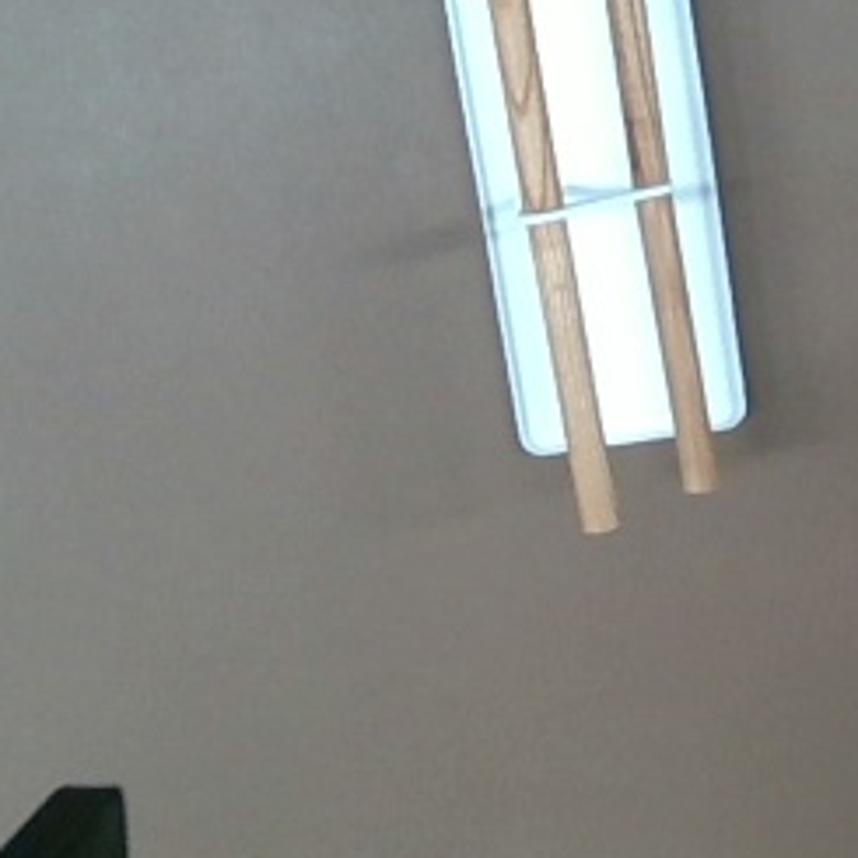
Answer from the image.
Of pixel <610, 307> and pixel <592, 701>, pixel <592, 701> is lower.
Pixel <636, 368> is 4.1 cm above the table.
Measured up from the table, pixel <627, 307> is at 5.0 cm.
